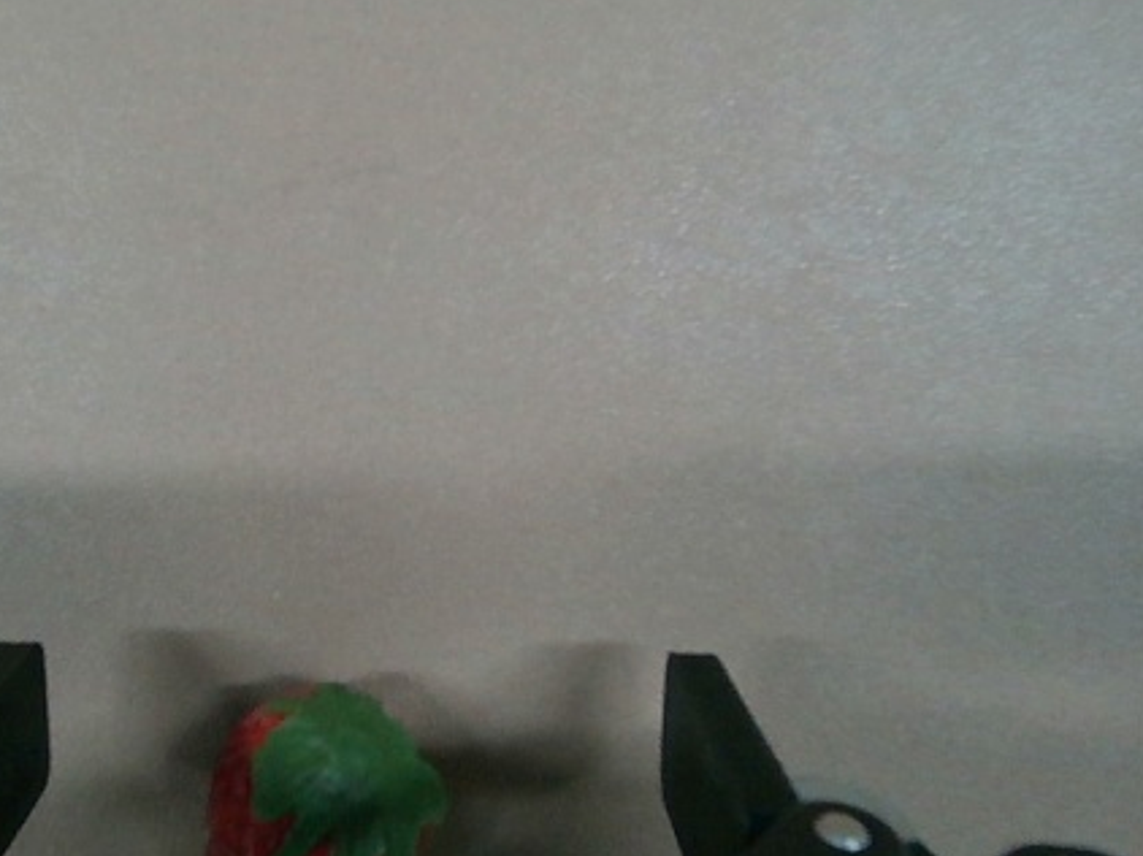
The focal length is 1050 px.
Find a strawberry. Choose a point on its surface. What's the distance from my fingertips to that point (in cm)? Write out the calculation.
Where the fingertips would meet: at (357, 711), depth ≈ 16.4 cm
Strawberry: at (326, 803), depth ≈ 13.5 cm
Forward = object depth − fingertip depth = 13.5 − 16.4 = -2.9 cm
Right of the fingertips ≈ -0.2 cm
Down from the fingertips ≈ 0.1 cm
Distance = √(forward² + right² + down²) = √((-2.9)² + (-0.2)² + 0.1²) = 2.9 cm
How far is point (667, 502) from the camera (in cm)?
16.4
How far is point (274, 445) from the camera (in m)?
0.17
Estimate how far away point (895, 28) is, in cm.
16.8
